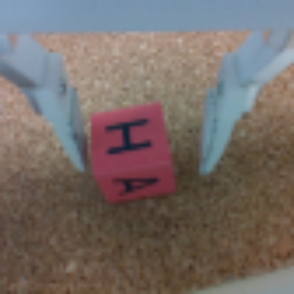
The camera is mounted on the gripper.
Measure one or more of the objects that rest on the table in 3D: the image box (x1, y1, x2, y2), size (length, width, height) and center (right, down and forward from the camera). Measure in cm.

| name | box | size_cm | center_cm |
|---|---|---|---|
| red letter cube | [91, 102, 175, 203] | [3.5, 3.3, 3.5] | [-0.6, 0.4, 18.0] |

